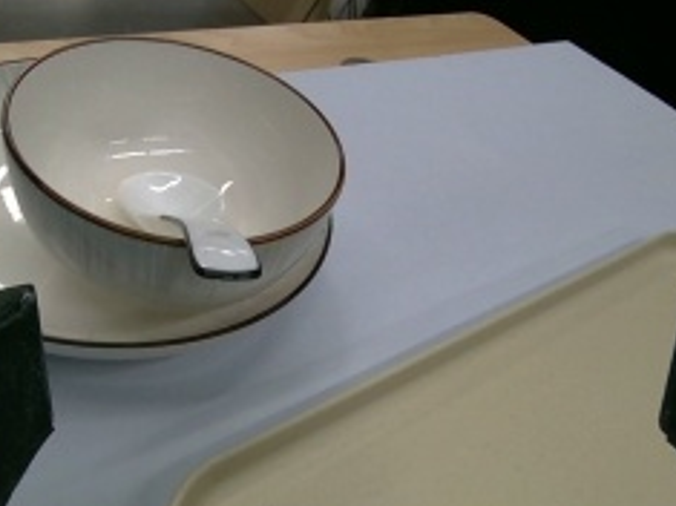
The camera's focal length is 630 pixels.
1. what is distance of the white spoon located at (x=162, y=196) to the camera
A rough figure will do.
10 inches
2. Do you know how wide the bowl located at (x=128, y=107) is? A rough figure will do.
4 inches
3. how far away is the bowl located at (x=128, y=107) from the camera in this shot
A rough figure will do.
10 inches
4. Checking: how far is the beige tray located at (x=478, y=504) from my camera right now? A rough figure will do.
9 inches
